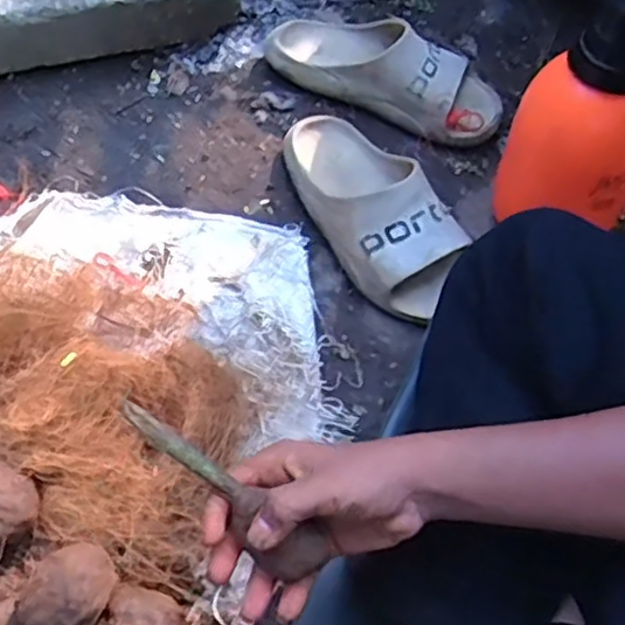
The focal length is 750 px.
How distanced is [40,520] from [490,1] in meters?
0.819

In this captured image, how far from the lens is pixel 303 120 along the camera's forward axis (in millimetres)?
813

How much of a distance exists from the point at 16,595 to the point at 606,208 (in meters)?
0.588

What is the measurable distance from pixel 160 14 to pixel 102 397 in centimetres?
48.6

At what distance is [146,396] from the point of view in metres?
0.621

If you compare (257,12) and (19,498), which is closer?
(19,498)

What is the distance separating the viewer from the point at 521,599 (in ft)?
1.761

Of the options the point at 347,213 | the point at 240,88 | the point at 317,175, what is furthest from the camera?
the point at 240,88

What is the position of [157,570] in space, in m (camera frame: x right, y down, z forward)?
(-0.121, 0.201, 0.602)

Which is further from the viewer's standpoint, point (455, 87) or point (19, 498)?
point (455, 87)

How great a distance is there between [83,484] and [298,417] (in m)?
0.185

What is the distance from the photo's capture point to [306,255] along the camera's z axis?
75.9 cm

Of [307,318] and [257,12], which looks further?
[257,12]

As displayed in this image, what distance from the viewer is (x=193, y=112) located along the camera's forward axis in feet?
2.805

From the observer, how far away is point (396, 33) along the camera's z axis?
850 millimetres

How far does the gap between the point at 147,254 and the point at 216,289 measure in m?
0.083

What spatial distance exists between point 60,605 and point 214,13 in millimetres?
663

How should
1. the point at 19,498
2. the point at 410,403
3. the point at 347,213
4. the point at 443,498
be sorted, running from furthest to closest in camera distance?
the point at 347,213 → the point at 410,403 → the point at 19,498 → the point at 443,498

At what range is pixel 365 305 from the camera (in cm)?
73.1

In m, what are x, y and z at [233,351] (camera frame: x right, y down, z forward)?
(-0.073, 0.035, 0.693)

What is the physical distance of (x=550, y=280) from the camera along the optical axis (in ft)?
1.658

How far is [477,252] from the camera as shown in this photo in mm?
587

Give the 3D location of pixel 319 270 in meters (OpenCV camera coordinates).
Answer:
(0.007, -0.043, 0.757)
